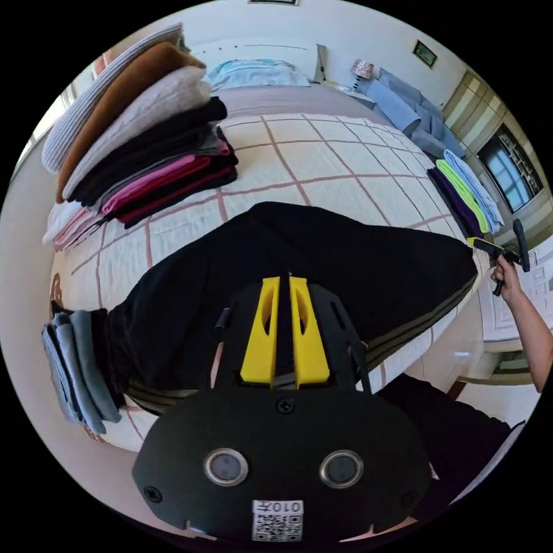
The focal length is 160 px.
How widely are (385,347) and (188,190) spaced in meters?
0.502

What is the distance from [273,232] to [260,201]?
0.323 feet

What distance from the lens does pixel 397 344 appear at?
22.4cm

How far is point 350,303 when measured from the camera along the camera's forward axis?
0.853ft

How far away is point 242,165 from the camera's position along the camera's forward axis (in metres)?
0.356

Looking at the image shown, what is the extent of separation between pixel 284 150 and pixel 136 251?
46.4 cm

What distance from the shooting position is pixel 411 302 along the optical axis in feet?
0.880

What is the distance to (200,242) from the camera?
25.5 centimetres

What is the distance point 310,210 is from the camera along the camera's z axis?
0.296m

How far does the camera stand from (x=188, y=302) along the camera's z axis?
0.229 m

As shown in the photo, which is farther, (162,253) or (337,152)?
(337,152)

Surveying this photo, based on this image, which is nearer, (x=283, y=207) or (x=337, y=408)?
(x=337, y=408)

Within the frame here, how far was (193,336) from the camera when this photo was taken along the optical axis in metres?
0.221

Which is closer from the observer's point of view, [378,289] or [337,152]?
[378,289]

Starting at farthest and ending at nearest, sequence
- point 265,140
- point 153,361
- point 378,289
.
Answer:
1. point 265,140
2. point 378,289
3. point 153,361

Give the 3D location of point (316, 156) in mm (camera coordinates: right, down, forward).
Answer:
(113, -345, 384)

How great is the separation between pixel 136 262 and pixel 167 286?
147 millimetres

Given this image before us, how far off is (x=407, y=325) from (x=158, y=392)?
1.559ft

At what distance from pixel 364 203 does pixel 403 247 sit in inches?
5.64

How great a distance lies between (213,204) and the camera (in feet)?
1.031

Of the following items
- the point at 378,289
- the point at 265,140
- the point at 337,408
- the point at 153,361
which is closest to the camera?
the point at 337,408

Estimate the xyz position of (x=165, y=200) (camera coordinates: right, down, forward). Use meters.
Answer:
(-0.251, -0.174, 0.293)

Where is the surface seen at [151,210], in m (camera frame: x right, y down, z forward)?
(-0.292, -0.157, 0.294)
